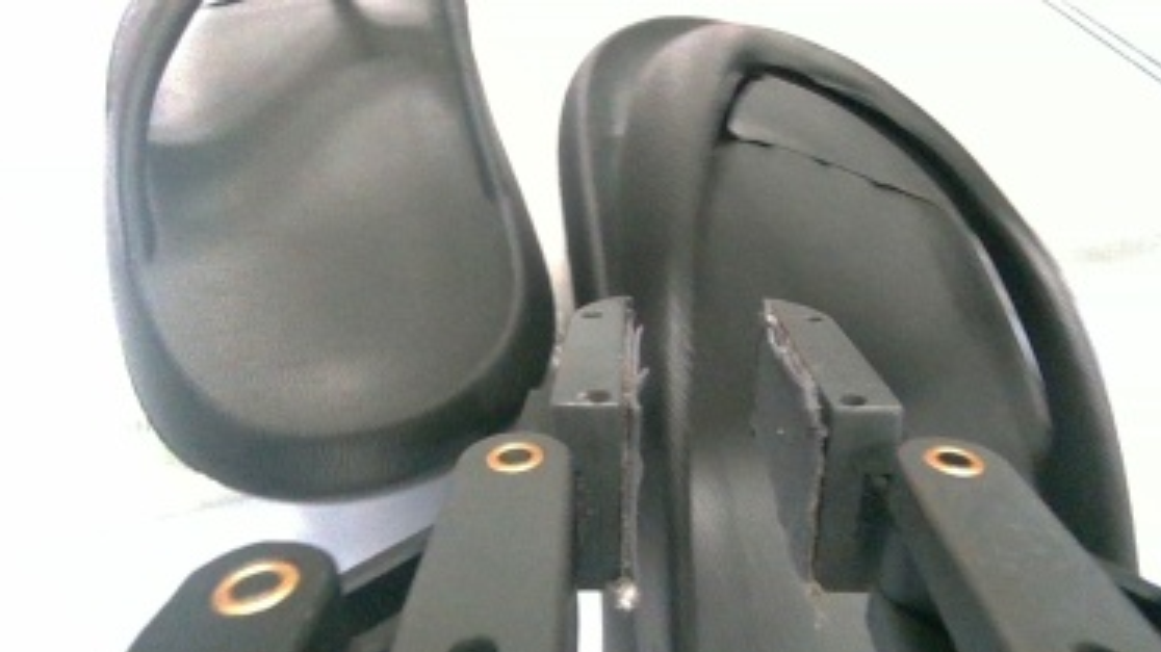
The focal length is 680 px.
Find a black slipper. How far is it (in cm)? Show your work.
Position in the image: (329, 272)
Edges: (113, 249), (538, 249)
Size in the image = 538 - 113 = 425 px
Physical size ~ 9.2 cm
Depth = focal length * physical size / size in the image = 680 * 9.2 / 425 = 14.7 cm
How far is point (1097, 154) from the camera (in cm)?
27.5
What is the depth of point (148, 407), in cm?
13.3
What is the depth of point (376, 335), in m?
0.141
